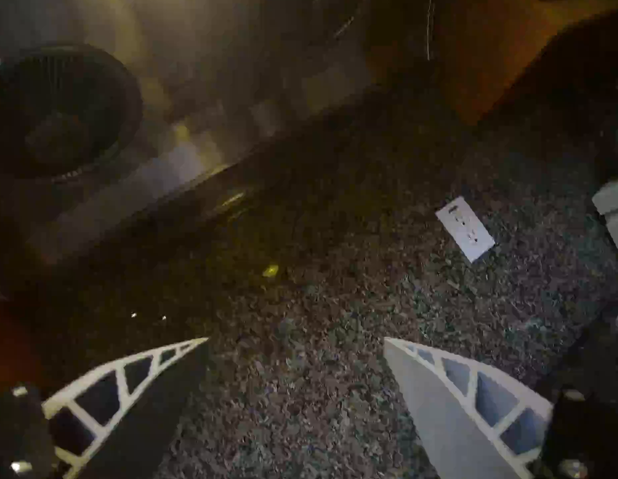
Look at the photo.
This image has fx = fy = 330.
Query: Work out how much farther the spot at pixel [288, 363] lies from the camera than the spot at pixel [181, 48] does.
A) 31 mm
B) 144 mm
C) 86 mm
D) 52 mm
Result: B
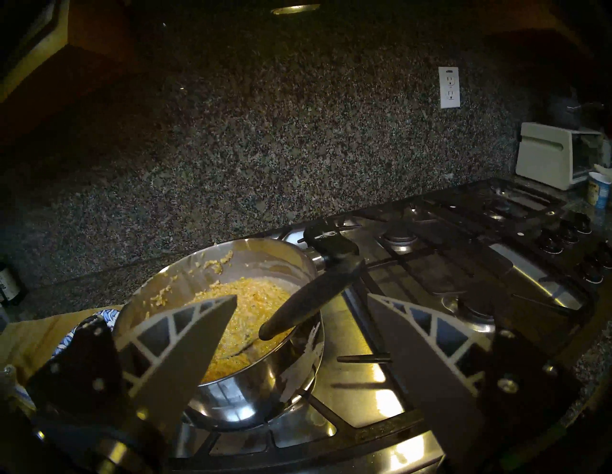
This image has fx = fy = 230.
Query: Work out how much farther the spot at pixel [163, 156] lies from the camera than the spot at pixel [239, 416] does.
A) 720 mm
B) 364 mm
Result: B
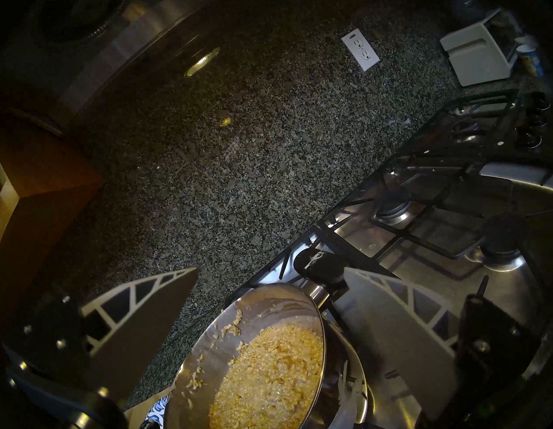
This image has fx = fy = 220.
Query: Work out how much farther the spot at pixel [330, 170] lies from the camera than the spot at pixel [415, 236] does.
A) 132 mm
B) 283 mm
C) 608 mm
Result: B
